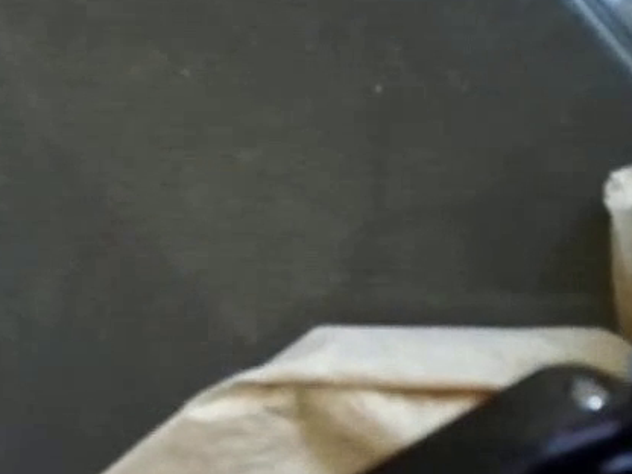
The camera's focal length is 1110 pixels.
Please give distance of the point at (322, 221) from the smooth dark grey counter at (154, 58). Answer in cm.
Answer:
3.7 cm.
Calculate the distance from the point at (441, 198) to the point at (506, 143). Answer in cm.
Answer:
1.4 cm.
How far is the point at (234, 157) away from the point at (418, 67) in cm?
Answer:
3.3 cm.
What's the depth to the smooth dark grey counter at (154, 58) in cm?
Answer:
18.5 cm.
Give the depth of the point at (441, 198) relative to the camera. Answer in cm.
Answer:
17.5 cm.
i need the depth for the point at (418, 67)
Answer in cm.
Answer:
17.3 cm.
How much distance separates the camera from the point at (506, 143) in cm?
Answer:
17.1 cm.
